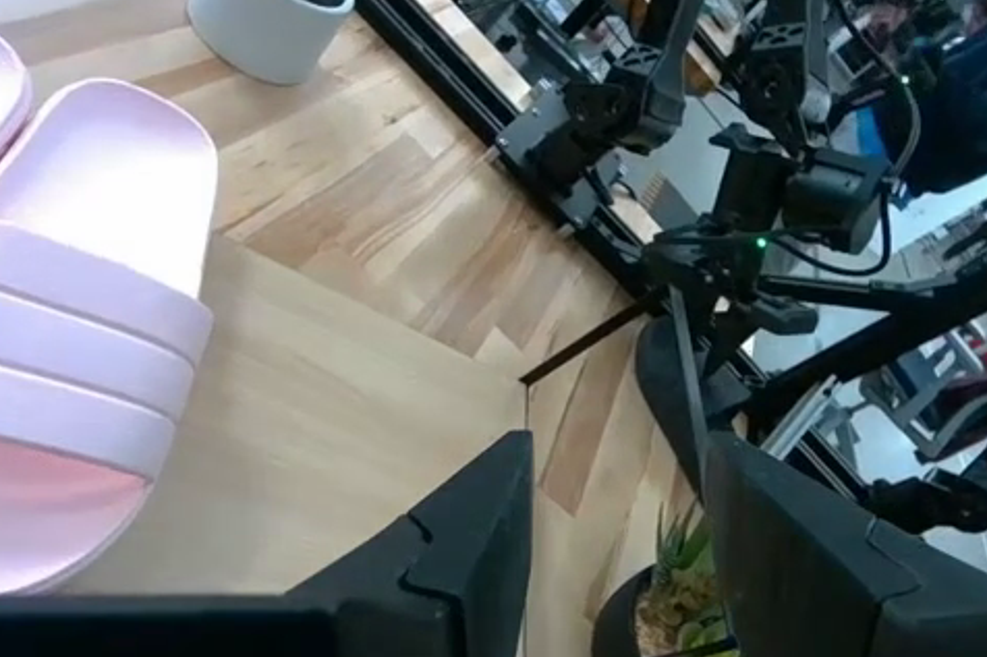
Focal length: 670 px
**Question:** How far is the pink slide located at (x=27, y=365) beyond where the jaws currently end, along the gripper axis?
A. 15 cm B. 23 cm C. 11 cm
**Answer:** C.

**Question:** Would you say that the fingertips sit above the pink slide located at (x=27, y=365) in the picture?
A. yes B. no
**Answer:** B.

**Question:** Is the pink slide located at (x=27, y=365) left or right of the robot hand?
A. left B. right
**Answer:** A.

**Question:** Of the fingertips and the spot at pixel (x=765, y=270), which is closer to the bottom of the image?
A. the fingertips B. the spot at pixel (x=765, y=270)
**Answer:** A.

